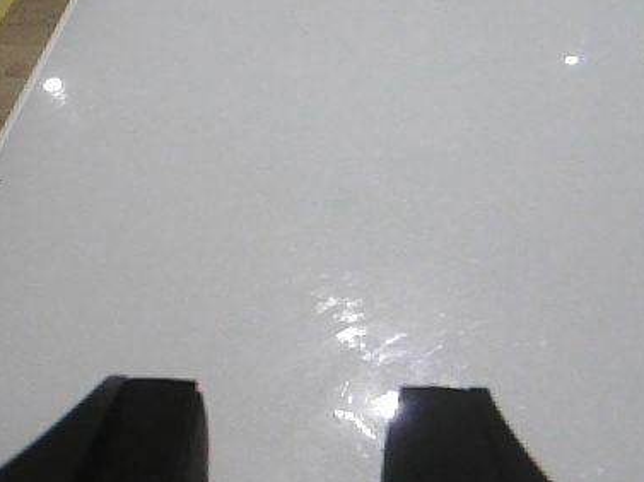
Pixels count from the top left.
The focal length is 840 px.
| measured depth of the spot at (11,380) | 477mm |
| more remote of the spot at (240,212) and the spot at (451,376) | the spot at (240,212) |
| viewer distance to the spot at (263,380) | 460mm |
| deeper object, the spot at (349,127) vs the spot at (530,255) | the spot at (349,127) |
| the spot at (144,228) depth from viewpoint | 547mm |
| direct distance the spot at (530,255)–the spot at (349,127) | 165mm |
